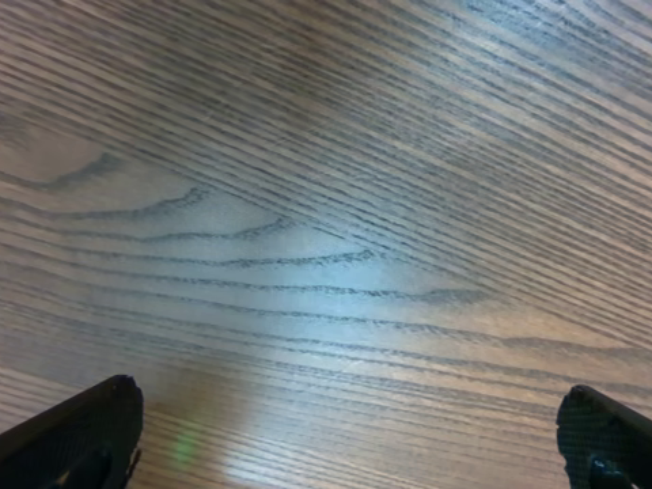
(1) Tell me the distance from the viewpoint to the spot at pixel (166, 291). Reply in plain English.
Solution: About 179 millimetres.
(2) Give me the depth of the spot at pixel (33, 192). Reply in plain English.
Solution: 161 millimetres.
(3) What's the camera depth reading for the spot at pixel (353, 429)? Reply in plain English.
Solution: Roughly 213 millimetres from the viewpoint.
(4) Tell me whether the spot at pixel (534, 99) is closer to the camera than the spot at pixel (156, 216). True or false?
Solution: True
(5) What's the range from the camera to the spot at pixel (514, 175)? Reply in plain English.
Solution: It's roughly 143 millimetres from the lens.
